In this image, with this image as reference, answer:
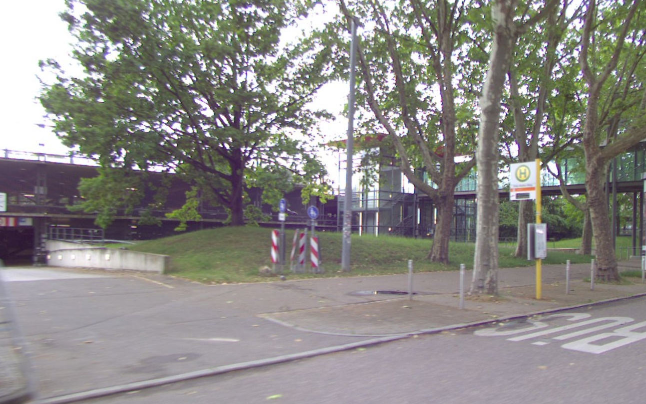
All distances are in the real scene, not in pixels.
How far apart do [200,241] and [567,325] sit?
571 inches

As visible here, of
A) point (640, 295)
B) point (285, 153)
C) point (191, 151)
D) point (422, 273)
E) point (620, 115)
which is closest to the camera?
point (640, 295)

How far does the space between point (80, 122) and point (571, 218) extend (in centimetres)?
5364

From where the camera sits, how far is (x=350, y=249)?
21.3 meters

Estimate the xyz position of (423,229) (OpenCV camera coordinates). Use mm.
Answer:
(9595, 2533, 46958)

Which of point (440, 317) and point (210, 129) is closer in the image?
point (440, 317)

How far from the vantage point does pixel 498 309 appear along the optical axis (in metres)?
10.1

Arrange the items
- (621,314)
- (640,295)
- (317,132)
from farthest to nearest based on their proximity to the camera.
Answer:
1. (317,132)
2. (640,295)
3. (621,314)

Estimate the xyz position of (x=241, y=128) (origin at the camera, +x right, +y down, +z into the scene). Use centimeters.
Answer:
(-340, -294, 2111)

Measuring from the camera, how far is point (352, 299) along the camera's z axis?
11.0m

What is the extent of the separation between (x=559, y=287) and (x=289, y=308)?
8942 mm

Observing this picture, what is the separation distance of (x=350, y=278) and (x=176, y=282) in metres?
5.17

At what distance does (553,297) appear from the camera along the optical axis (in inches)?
480

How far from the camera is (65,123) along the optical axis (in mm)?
17869

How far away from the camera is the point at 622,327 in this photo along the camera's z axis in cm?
832

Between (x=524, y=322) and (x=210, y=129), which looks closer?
(x=524, y=322)

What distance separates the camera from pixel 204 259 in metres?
17.0

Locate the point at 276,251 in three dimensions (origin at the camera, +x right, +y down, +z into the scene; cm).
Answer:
(-179, 181, 1899)

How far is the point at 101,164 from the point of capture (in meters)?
21.1

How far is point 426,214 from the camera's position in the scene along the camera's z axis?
52282 mm

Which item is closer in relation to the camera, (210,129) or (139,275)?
(139,275)

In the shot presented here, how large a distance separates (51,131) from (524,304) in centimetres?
1678

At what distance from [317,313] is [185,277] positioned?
6.25 m
